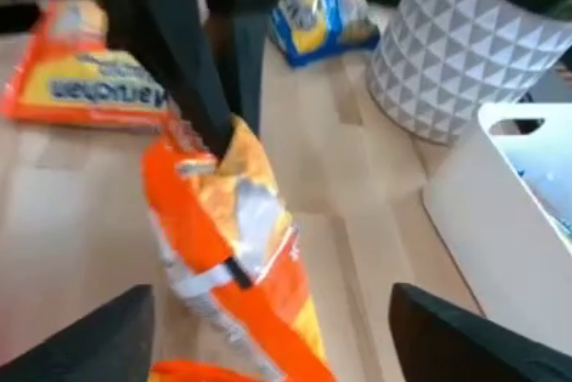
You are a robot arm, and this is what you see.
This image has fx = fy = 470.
The white bin at pixel column 539, row 297 is the target; the vertical direction the orange packet at pixel column 80, row 84 needs to travel in the image is down.
The orange packet at pixel column 80, row 84 lies, in relation to the white bin at pixel column 539, row 297, on the left side of it in the image.
